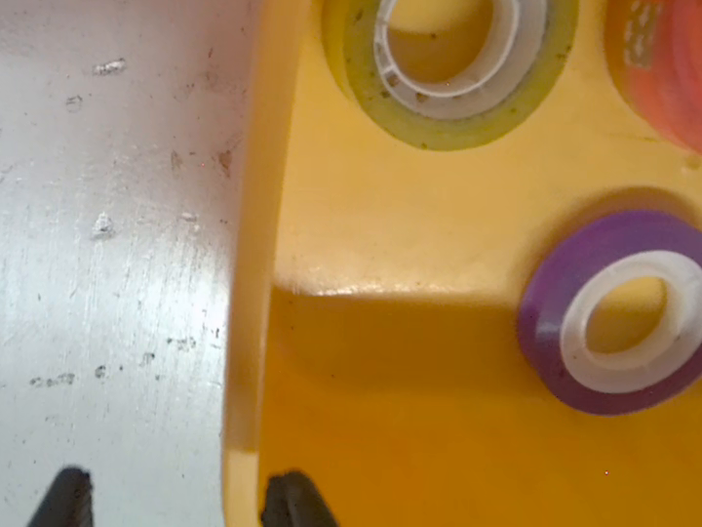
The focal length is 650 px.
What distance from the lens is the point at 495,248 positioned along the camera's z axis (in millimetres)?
186

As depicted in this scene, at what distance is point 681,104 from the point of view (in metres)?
0.16

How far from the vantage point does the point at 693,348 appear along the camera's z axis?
20.7 centimetres

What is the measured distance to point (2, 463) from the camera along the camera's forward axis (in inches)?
6.91

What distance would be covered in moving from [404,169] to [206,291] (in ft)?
0.19

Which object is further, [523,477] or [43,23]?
[523,477]

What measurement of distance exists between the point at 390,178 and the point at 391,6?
0.141 feet

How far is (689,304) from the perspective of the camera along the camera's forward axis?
0.20 metres

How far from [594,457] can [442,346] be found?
4.6 centimetres

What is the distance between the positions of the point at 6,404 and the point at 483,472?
0.12 metres

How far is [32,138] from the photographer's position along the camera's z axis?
0.456 feet

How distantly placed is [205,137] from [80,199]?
3.4 cm

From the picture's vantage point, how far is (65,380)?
17.0 centimetres

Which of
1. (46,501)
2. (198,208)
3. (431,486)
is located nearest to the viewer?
(46,501)

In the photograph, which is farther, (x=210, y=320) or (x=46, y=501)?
(x=210, y=320)

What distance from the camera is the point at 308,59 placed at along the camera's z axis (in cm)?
14.9

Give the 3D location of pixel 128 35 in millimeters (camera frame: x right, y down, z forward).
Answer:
(-49, -48, 136)

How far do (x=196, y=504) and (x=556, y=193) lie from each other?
0.13 meters

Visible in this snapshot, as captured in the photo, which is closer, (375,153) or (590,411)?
(375,153)

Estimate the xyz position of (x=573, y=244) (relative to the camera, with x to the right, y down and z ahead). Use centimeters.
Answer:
(5.3, -0.7, 18.9)

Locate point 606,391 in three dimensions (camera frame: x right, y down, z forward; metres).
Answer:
(0.063, 0.029, 0.206)

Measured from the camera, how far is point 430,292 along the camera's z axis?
187mm

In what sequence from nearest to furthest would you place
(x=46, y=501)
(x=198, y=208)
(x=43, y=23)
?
(x=46, y=501) → (x=43, y=23) → (x=198, y=208)
